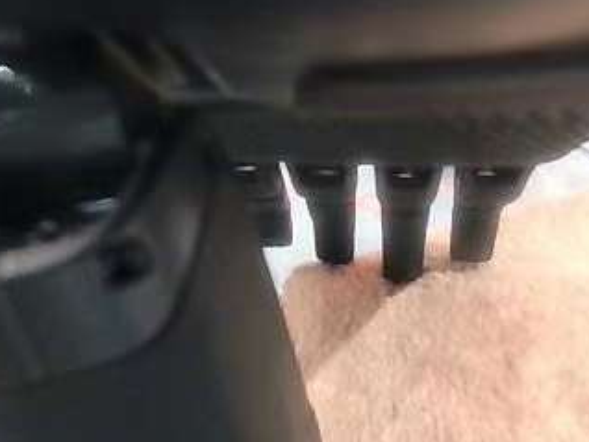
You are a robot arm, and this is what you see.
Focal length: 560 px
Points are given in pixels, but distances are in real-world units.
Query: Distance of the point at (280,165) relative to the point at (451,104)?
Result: 7.8 centimeters
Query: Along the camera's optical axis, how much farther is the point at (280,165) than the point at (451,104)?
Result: 7.5 centimeters
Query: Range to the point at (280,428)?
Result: 7.3 centimeters
